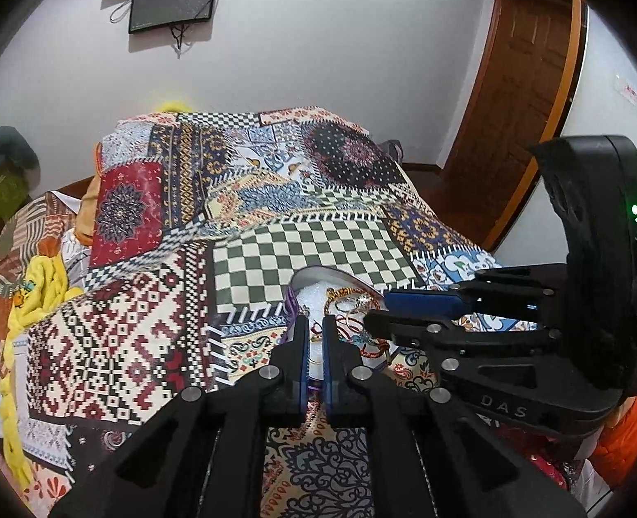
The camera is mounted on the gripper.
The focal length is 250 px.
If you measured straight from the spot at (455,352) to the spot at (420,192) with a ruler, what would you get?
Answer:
around 188.1 cm
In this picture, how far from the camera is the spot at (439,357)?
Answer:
around 9.4 cm
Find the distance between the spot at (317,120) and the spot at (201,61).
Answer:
around 80.6 cm
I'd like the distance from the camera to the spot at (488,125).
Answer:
around 136.9 cm
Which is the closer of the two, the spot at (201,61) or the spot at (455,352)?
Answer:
the spot at (455,352)
